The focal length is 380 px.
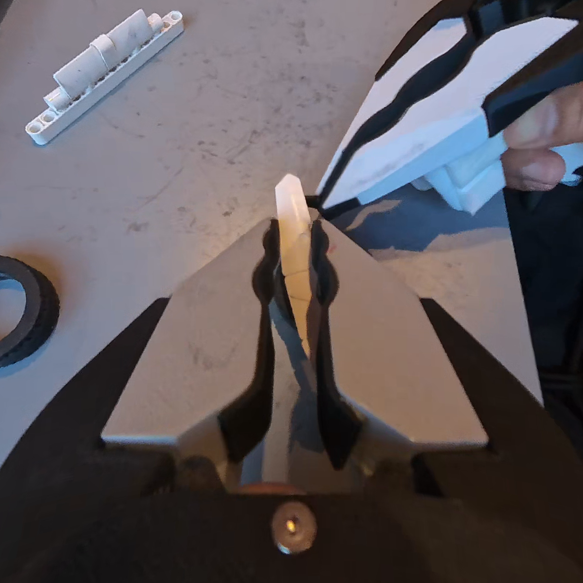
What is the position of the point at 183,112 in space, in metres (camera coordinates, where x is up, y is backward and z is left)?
(0.094, -0.191, 0.056)

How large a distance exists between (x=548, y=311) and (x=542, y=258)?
4.1 cm

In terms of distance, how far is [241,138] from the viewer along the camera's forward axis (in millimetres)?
191

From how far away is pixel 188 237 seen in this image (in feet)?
0.574

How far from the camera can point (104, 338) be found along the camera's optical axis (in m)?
0.161

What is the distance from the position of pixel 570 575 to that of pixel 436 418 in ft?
0.081

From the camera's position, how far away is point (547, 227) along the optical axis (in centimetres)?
29.4

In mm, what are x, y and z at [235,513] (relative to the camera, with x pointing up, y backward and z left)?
(-29, -54, 7)

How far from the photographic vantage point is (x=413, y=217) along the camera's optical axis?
190 millimetres

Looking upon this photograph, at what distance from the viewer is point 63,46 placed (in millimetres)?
194

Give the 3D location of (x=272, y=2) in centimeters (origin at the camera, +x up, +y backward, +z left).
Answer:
(17.7, -21.7, 1.1)

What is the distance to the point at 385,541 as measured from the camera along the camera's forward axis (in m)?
0.051

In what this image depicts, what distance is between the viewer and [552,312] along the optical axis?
0.961 ft

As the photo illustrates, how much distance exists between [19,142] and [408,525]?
0.711 ft

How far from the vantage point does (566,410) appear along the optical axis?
0.283 metres

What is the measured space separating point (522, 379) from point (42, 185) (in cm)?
23.6
